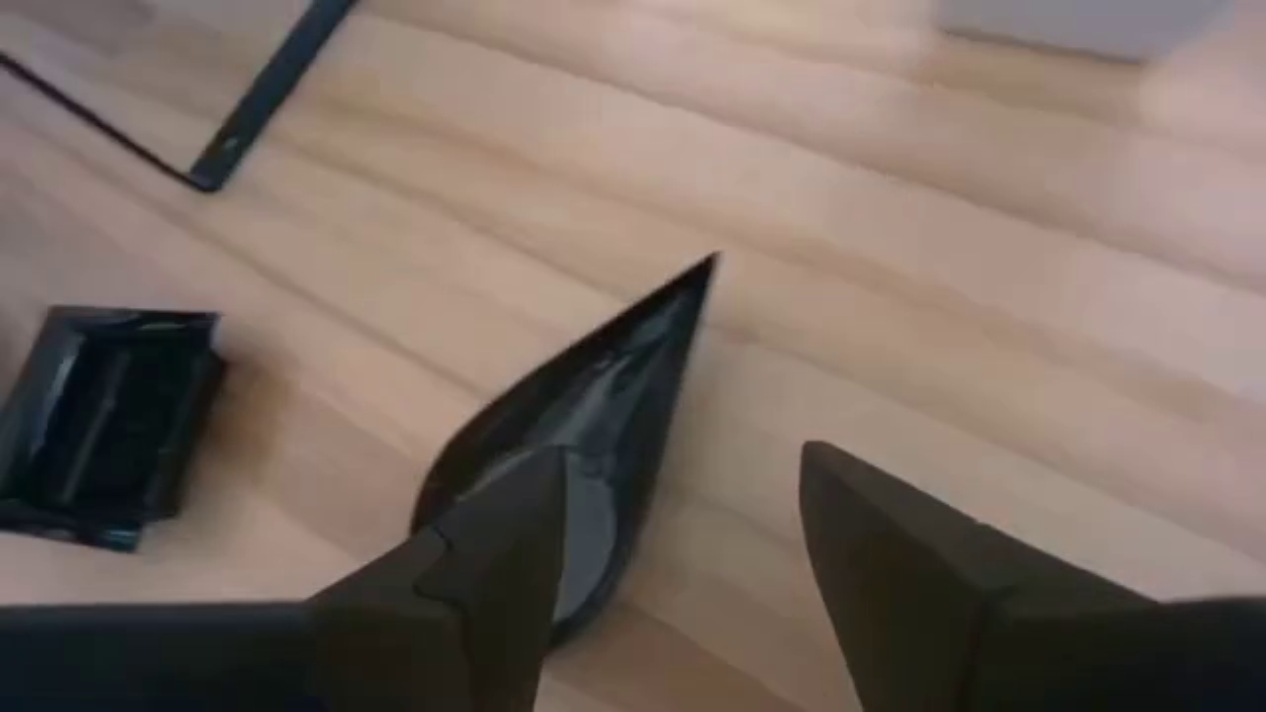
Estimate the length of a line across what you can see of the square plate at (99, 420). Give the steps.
Actual size ~ 6.3 cm
Opposite edges: (85, 543), (128, 309)
Size in pixels = sqrt((128 - 85)**2 + (543 - 309)**2) = 238 px
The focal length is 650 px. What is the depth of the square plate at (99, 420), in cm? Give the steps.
Depth = focal length * actual size / size in pixels = 650 * 6.3 / 238 = 17.2 cm
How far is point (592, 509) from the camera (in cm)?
12.9
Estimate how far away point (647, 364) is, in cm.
13.0
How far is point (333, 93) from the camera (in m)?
0.214
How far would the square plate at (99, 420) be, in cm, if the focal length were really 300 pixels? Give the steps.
Depth = focal length * actual size / size in pixels = 300 * 6.3 / 238 = 7.9 cm
